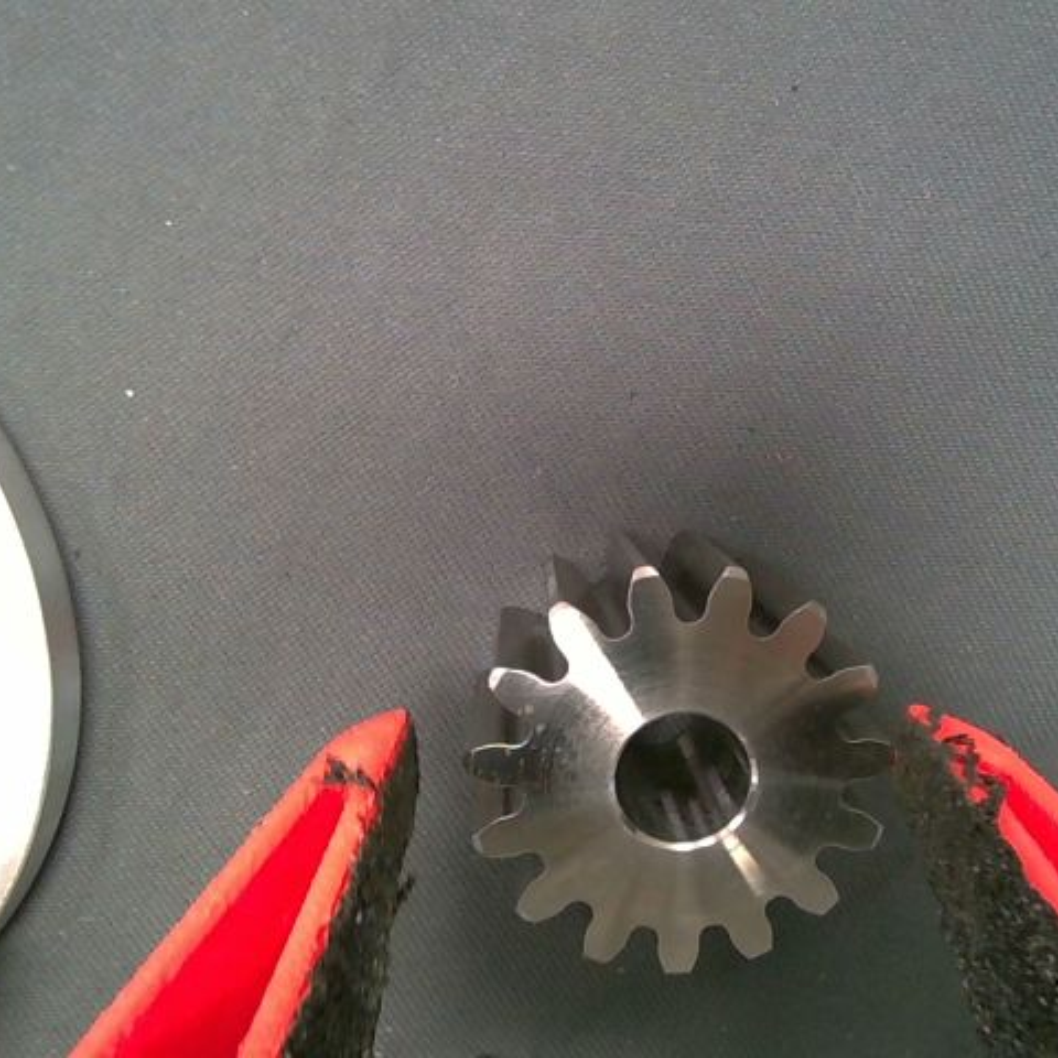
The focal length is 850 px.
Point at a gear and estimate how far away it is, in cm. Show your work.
Location: (686, 832)
Edges: (653, 928), (711, 545)
Apparent size = sqrt((711 - 653)^2 + (928 - 545)^2) = 387 px
Physical size ≈ 4.3 cm
Distance from the camera = focal length * physical size / apparent size = 850 * 4.3 / 387 = 9.4 cm
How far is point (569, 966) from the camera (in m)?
0.123
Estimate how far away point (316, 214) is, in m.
0.116
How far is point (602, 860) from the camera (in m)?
0.091
